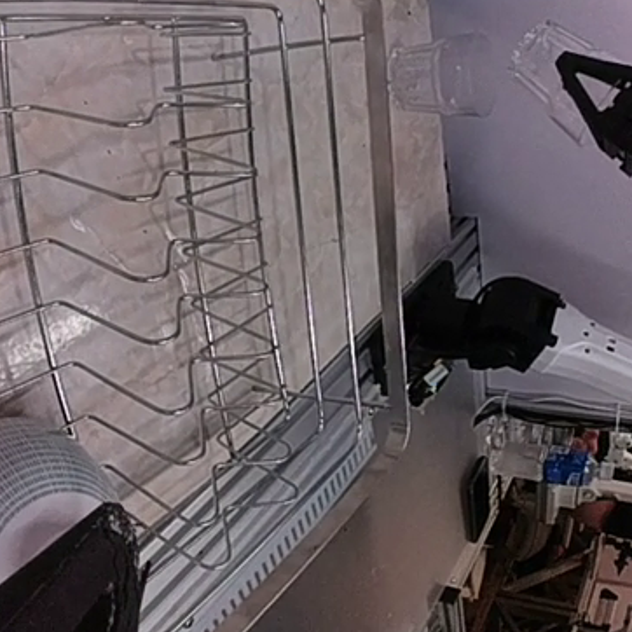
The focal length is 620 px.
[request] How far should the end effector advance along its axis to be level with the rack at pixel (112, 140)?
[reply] Something like 24.0cm.
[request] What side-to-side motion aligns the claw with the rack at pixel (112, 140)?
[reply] 15.1cm to the left, more or less.
